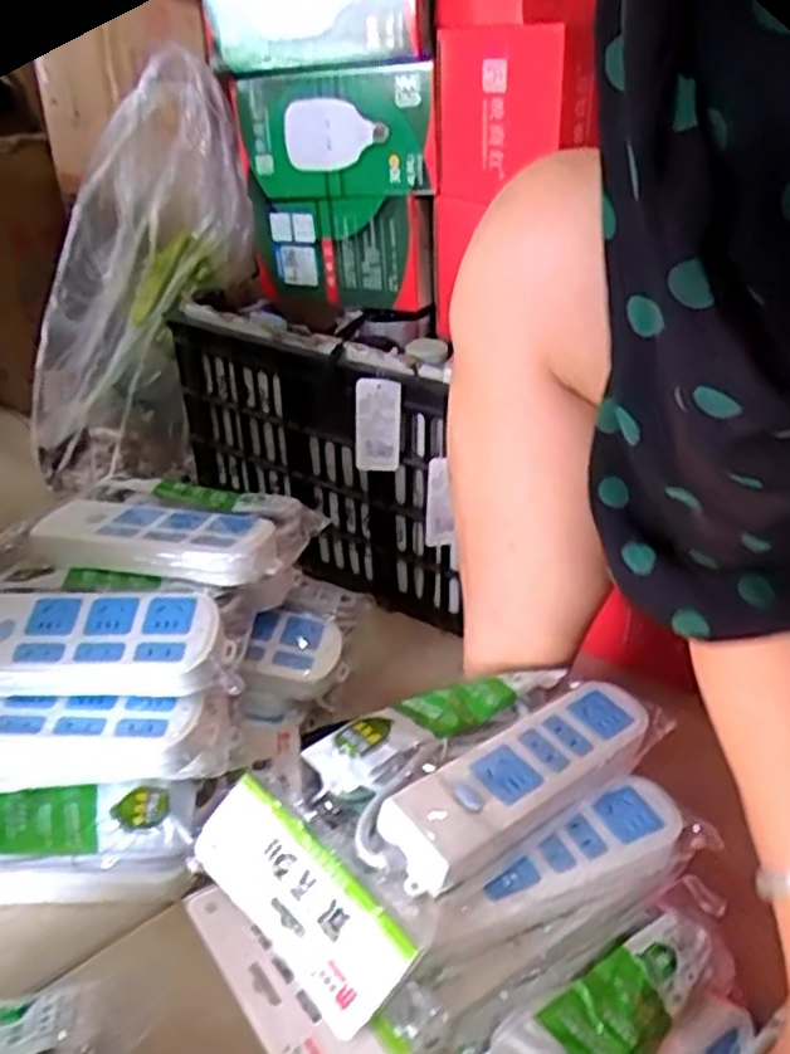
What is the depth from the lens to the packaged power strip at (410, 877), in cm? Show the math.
Opposite edges: (255, 928), (659, 717)
Physical span parallel to the image plane ≈ 28.1 cm
Span in the image = √((659 − 255)² + (928 − 717)²) = 456 px
Focal length ≈ 800 px
Depth = focal length × physical span ÷ span in the image = 800 × 28.1 ÷ 456 = 49.3 cm
